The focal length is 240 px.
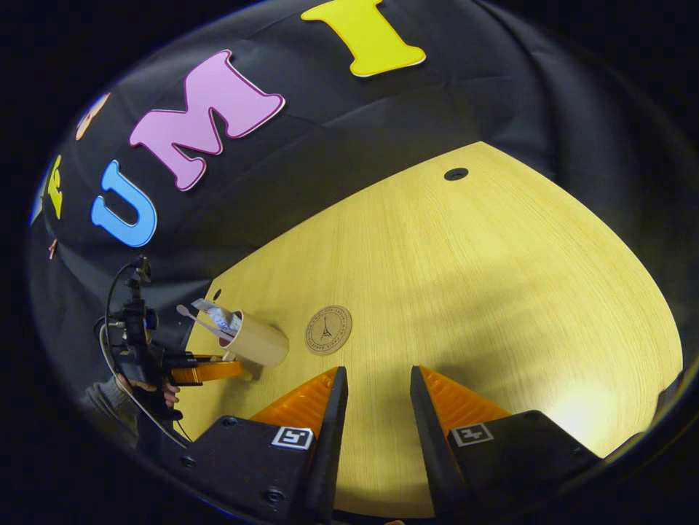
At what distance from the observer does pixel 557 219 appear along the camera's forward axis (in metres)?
0.237

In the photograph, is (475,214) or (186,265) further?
(186,265)

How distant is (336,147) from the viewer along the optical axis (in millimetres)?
530

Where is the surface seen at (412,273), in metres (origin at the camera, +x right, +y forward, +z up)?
(0.095, 0.342, -0.019)

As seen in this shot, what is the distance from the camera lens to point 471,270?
0.928ft

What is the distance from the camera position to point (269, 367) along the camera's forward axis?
36.9 cm

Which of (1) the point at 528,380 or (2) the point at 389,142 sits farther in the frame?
(2) the point at 389,142

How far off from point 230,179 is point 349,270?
1.448ft

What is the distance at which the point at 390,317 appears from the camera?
310 mm

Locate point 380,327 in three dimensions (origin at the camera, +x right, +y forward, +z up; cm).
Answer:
(4.2, 30.8, -10.2)

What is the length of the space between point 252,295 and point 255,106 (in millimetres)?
554

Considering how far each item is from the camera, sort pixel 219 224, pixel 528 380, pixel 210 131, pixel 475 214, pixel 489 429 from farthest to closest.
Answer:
pixel 219 224
pixel 210 131
pixel 475 214
pixel 528 380
pixel 489 429

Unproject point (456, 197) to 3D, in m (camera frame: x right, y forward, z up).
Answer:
(0.208, 0.408, 0.148)

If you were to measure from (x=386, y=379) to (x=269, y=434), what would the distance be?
0.706 ft

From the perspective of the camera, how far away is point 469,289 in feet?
0.873

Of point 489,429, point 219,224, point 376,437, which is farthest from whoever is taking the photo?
point 219,224

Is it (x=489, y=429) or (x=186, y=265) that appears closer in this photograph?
(x=489, y=429)

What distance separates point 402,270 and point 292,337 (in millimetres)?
239

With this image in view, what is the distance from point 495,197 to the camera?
13.65 inches

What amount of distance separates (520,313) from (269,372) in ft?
1.349

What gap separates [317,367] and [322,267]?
248mm

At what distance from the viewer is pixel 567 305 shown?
166mm

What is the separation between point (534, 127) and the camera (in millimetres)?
387
